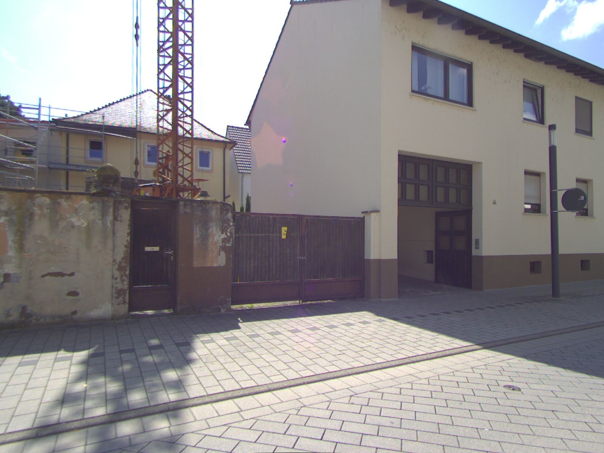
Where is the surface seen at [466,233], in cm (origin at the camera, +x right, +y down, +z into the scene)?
(501, 20, 1137)

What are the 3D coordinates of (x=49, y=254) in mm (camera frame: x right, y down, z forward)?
(-4122, 438, 6033)

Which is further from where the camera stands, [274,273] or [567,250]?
[567,250]

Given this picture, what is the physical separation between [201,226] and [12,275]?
10.0 ft

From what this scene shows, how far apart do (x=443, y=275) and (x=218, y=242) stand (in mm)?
7907

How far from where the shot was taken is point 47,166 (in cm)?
2075

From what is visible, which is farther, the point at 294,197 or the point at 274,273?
the point at 294,197

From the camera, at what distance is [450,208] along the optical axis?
1182cm

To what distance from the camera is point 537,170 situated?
41.5 ft

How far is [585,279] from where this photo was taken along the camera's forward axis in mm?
13314

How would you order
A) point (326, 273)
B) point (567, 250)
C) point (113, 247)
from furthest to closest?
point (567, 250), point (326, 273), point (113, 247)

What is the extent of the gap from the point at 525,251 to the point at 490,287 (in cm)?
223

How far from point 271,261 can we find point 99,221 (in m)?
3.47

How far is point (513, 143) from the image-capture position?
11813 mm

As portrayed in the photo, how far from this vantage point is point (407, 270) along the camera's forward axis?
13.9 metres

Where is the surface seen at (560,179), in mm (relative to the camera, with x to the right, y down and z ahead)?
(9030, -1589, 13053)

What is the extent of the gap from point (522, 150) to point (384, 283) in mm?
6868

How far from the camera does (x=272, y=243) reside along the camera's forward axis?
27.1 feet

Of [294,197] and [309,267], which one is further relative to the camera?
[294,197]

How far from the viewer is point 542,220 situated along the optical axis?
12.5m

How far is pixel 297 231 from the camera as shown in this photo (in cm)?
856

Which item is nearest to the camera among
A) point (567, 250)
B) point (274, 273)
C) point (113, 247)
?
point (113, 247)

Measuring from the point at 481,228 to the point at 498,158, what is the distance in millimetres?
2187
